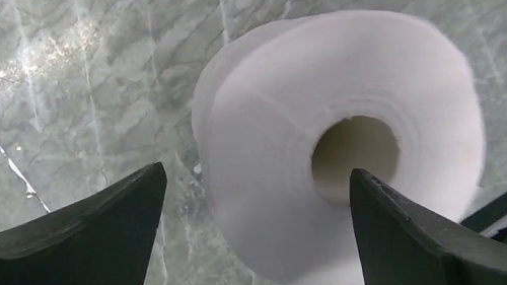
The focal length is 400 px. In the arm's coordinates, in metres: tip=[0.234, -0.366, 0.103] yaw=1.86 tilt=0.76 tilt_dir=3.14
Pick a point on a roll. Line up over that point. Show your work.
Roll: pixel (307, 100)
Going straight down, the gripper lands at: (255, 175)
Offset right in the picture ≈ 0.015 m
Offset up in the picture ≈ 0.029 m
Picture right, in the arm's axes = (cos(yaw), sin(yaw)) = (cos(1.86), sin(1.86)) = (-0.285, 0.958)
Picture up, in the arm's axes = (-sin(yaw), cos(yaw)) = (-0.958, -0.285)
Move = offset right × picture right + offset up × picture up = 0.015 × (-0.285, 0.958) + 0.029 × (-0.958, -0.285) = (-0.032, 0.006) m
Goal = tip + move = (0.234, -0.366) + (-0.032, 0.006) = (0.202, -0.360) m
Length of the move = √((-0.032)² + 0.006²) = 0.033 m
Lined up before the move (within 0.02 m)? 0.033 ≥ 0.02, so no
